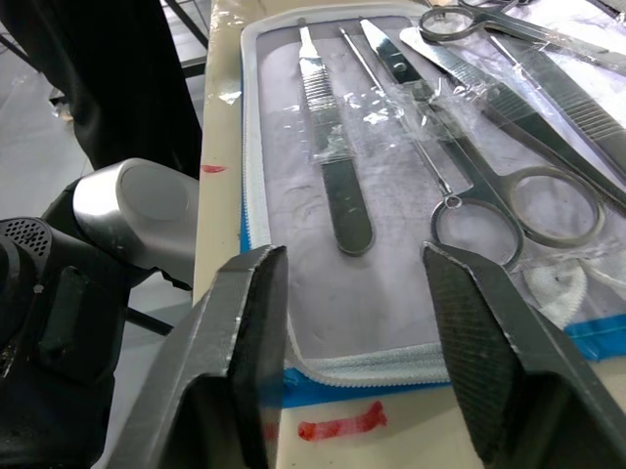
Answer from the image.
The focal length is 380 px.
Question: The flat handle at (338, 182) — depth (metres)?
Answer: 0.125

Question: Compute the depth difference, point (575, 97) minus point (292, 345). (in metres)
Answer: 0.034

Question: Please determine how far apart the flat handle at (338, 182) and point (370, 202) are. (in metres)
Answer: 0.013

Question: I'd like the distance from the camera to point (558, 131). (in metres)
Answer: 0.123

Question: Roughly how much farther back than point (266, 281) is point (345, 163) (metres)?
Answer: 0.051

Question: Camera-to-point (370, 202) range (metres)?
Answer: 0.120

Question: Looking at this photo, what's the depth of point (570, 174) (metres)?
Answer: 0.113

Question: How far does point (570, 174) sit from point (345, 163) (metres)?
Answer: 0.068

